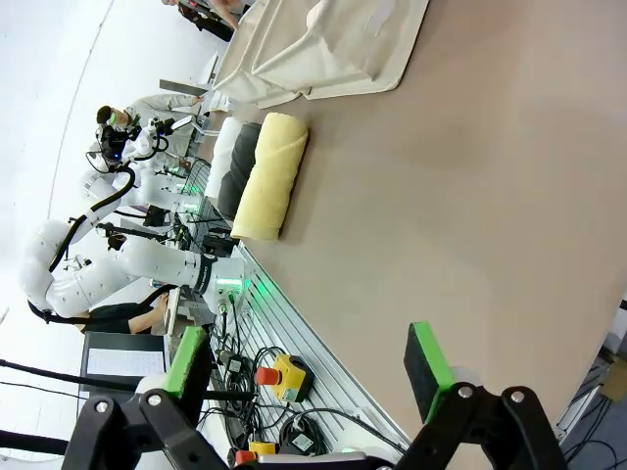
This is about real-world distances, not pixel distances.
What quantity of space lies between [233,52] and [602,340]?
3.062 ft

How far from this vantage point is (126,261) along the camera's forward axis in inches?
35.49

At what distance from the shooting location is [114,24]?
156.40 inches

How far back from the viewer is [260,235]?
576 millimetres

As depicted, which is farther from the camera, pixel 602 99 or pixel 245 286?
pixel 245 286

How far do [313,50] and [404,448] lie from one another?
21.29 inches

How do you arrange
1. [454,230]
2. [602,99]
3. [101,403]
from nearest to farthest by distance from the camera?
[101,403] < [602,99] < [454,230]

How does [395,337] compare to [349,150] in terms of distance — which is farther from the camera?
[349,150]

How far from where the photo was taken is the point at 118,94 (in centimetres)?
436.0

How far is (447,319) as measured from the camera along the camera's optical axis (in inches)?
11.18

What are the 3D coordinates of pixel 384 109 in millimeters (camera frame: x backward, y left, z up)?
(-422, -88, 167)

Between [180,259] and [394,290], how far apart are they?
0.81 m

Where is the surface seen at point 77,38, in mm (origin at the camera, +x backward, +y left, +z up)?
(-3768, 3480, 2984)

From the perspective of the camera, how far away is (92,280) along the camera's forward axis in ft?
2.98

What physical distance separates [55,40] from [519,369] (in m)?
6.04

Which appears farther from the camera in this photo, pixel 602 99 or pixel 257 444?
pixel 257 444

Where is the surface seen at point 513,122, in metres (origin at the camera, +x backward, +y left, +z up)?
(-0.258, -0.169, 0.101)

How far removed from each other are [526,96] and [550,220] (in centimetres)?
11.3

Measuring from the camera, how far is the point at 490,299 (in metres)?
0.25

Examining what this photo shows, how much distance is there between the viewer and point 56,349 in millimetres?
3346

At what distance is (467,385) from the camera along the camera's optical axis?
3.69 inches

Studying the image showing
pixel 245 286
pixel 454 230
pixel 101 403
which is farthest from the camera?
pixel 245 286

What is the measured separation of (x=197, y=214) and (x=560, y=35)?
209.6 centimetres
